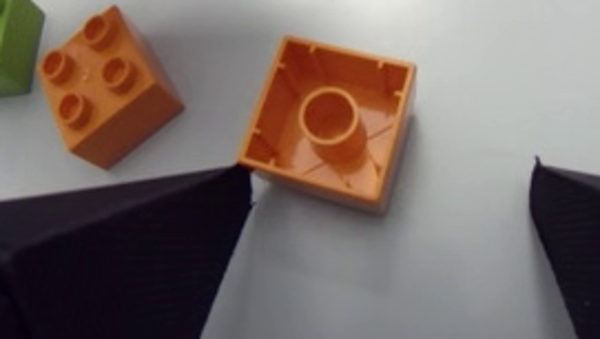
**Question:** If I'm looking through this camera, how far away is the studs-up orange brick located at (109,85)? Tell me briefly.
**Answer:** Maybe 12.2 cm.

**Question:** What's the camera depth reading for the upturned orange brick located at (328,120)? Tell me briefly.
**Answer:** It's about 11.5 cm away.

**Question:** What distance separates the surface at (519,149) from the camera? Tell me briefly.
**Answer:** 11.7 cm.

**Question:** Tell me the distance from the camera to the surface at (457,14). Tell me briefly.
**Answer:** About 12.9 cm from the camera.

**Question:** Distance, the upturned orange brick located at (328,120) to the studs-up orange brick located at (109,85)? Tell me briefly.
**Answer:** I'd say 5.7 cm.

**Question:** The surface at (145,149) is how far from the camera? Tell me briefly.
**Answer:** That's 14.0 cm.

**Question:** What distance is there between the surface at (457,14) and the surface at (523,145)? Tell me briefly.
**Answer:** Around 4.1 cm.

